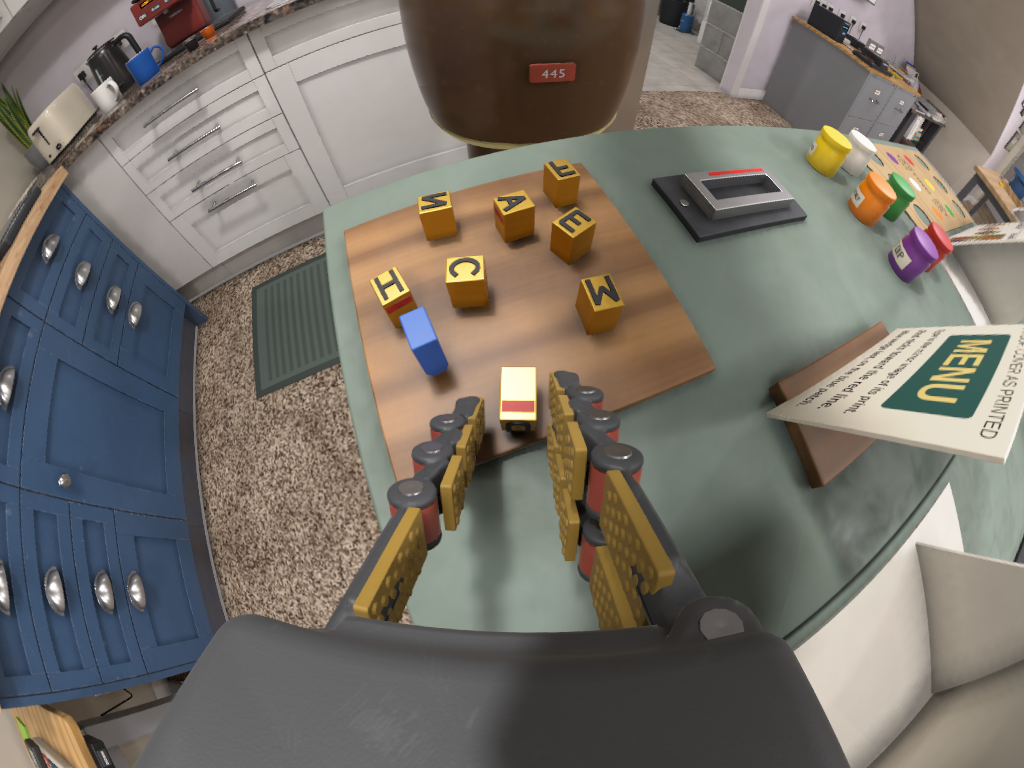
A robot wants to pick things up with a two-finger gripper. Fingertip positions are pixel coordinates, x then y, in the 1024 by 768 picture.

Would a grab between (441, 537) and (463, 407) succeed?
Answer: No

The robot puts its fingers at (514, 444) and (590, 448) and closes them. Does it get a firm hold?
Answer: No

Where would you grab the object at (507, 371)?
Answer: [[480, 404], [554, 405]]

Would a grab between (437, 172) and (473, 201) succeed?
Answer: No

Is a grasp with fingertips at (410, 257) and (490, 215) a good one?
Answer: No

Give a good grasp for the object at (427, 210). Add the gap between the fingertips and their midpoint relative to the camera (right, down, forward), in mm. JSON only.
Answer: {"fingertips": [[409, 229], [469, 216]], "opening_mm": 43, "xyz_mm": [-50, -112, 248]}

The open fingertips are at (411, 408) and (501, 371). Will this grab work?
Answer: No

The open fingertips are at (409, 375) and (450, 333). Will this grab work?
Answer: Yes

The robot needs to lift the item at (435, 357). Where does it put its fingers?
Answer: [[400, 365], [459, 339]]

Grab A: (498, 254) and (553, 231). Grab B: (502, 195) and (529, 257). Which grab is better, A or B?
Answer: B

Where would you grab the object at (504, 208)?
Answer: [[483, 233], [543, 214]]

